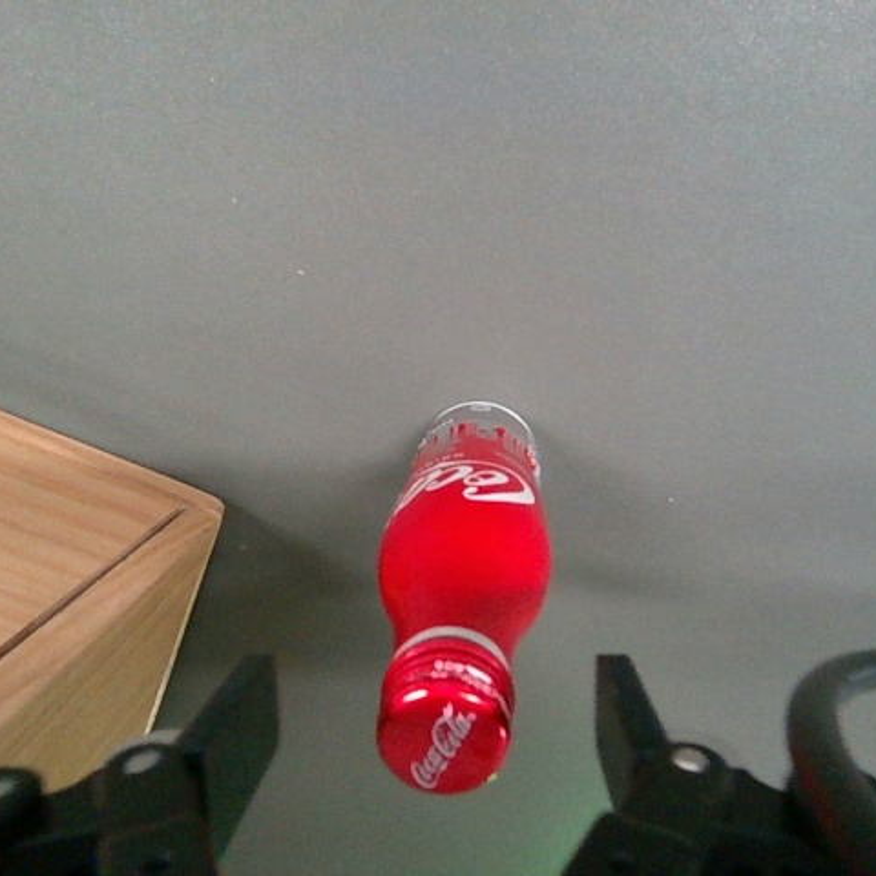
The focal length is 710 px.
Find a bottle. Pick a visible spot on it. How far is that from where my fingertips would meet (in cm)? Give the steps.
Where the fingertips would meet: at (426, 680), depth ~ 15.5 cm
Bottle: at (464, 570), depth ~ 18.0 cm
Ahead = object depth - fingertip depth = 18.0 - 15.5 = 2.5 cm
Right of the fingertips ~ 0.8 cm
Down from the fingertips ~ -2.0 cm
Distance = sqrt(ahead**2 + right**2 + down**2) = sqrt(2.5**2 + 0.8**2 + (-2.0)**2) = 3.3 cm
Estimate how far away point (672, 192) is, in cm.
28.4
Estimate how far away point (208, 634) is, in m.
0.345
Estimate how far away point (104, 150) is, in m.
0.284
